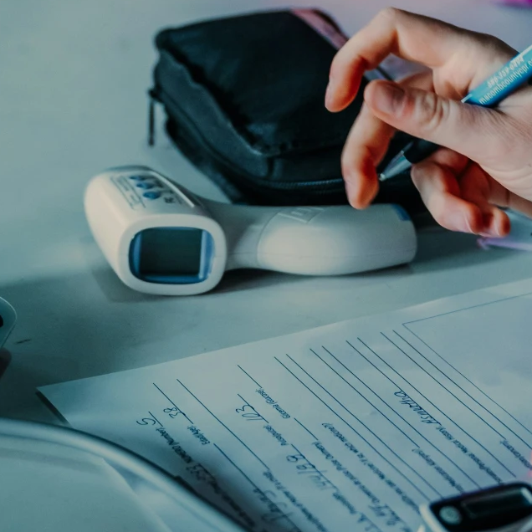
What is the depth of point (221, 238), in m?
0.881
